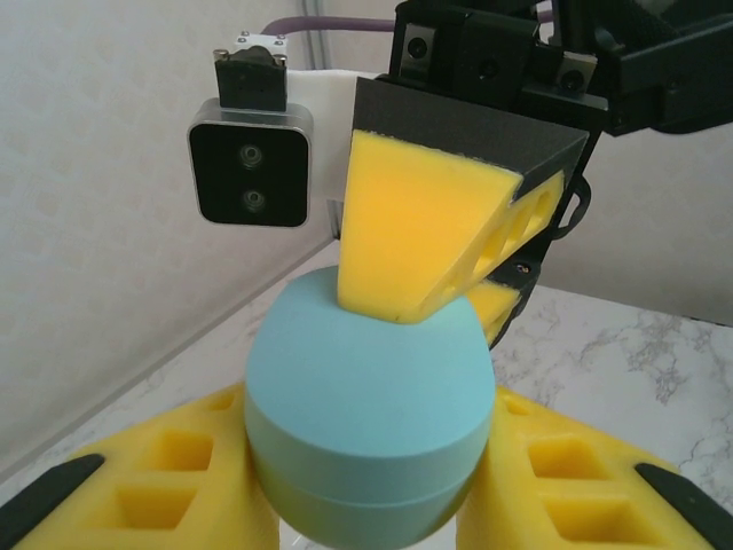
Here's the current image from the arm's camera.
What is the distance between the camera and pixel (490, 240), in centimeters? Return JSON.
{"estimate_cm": 8.8}
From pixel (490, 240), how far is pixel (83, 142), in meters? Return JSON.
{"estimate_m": 0.581}
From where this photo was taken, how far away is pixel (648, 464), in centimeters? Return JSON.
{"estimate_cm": 5.9}
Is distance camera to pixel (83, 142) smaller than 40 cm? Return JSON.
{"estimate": false}
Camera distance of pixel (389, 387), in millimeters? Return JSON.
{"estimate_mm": 62}
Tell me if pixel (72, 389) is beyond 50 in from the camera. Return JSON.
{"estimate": false}
